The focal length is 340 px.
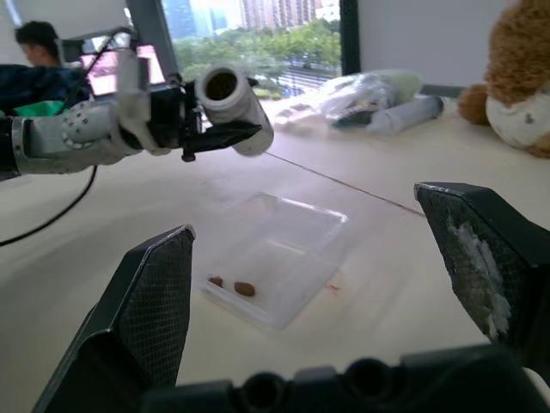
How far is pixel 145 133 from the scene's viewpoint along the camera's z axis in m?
0.32

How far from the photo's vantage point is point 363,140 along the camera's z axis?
557 millimetres

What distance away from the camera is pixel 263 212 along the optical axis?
0.36 m

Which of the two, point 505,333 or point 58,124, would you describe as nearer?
point 505,333

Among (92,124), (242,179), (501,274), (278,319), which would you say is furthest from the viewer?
(242,179)

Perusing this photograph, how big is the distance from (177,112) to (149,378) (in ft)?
0.93

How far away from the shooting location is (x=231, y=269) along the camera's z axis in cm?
28.7

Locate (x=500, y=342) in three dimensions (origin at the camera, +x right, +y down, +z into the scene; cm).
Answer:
(4.4, 2.6, 6.5)

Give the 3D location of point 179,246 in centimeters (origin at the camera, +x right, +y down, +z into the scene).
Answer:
(-2.5, 1.1, 9.2)

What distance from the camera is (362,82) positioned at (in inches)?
23.73

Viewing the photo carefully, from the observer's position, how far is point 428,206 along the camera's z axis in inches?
3.74

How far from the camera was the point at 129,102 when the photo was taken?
0.30m

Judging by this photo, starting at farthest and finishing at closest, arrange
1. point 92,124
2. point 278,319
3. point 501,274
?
1. point 92,124
2. point 278,319
3. point 501,274

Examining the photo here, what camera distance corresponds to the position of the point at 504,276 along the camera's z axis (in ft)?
0.20

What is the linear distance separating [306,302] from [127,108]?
22.5 centimetres

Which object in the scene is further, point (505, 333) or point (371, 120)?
point (371, 120)

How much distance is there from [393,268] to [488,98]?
12.05 inches

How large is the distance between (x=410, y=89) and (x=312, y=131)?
0.18 m

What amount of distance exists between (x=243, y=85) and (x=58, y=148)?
0.641ft

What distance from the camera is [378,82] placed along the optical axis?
0.59m

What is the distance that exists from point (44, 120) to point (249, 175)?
251 mm

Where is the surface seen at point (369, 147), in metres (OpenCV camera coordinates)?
(0.150, -0.092, 0.527)

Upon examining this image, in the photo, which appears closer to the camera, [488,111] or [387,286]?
[387,286]
